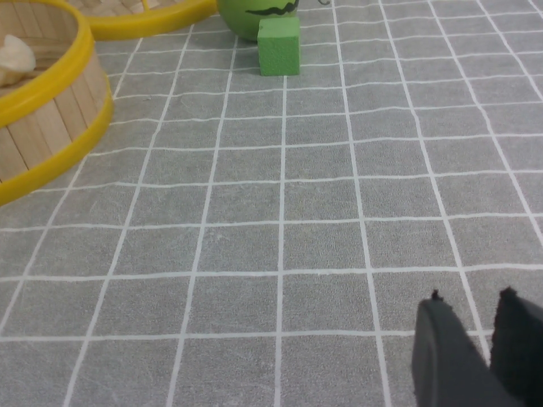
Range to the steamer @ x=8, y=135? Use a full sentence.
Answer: Looking through the camera, the steamer @ x=8, y=135 is about 32.7 cm away.
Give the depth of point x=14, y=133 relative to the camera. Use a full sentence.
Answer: Looking through the camera, point x=14, y=133 is about 32.9 cm away.
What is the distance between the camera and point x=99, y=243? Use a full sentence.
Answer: Point x=99, y=243 lies at roughly 31.4 cm from the camera.
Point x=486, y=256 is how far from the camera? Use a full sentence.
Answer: The distance from the camera to point x=486, y=256 is 28.3 cm.
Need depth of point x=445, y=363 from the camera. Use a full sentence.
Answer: The depth of point x=445, y=363 is 9.0 cm.
